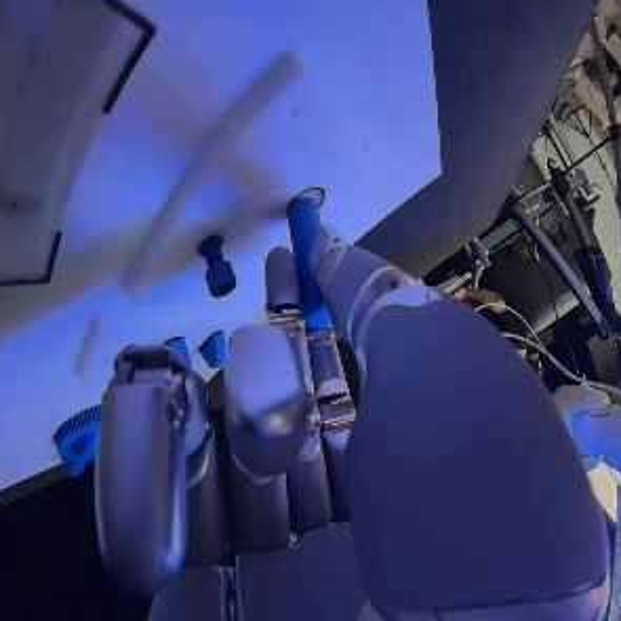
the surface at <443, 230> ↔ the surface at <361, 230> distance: 0.214 m
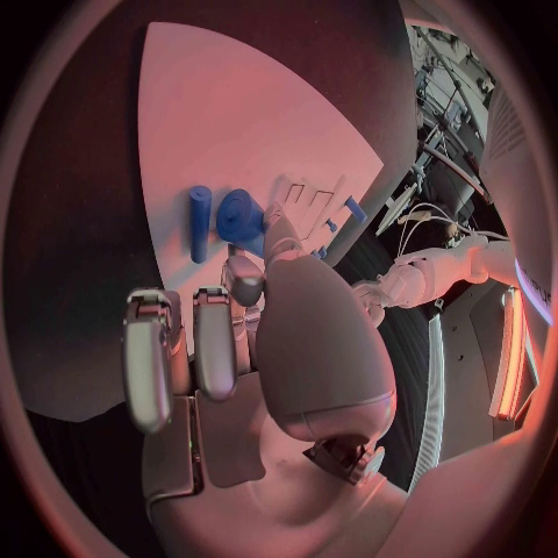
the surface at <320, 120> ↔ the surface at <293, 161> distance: 0.038 m
